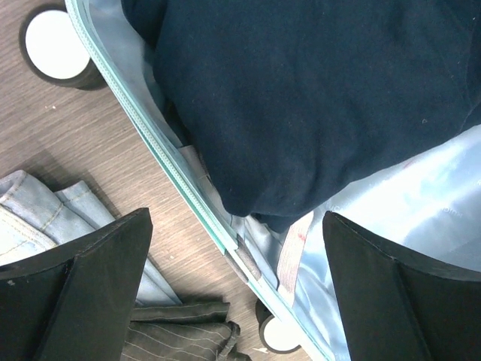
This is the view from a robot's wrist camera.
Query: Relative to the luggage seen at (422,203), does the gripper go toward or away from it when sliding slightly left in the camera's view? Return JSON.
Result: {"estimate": "away from"}
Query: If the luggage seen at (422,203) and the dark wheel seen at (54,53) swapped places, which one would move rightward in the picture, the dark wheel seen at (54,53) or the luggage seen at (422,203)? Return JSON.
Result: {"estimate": "the dark wheel"}
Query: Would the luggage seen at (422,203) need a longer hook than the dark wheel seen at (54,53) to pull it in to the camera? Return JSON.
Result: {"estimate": "yes"}
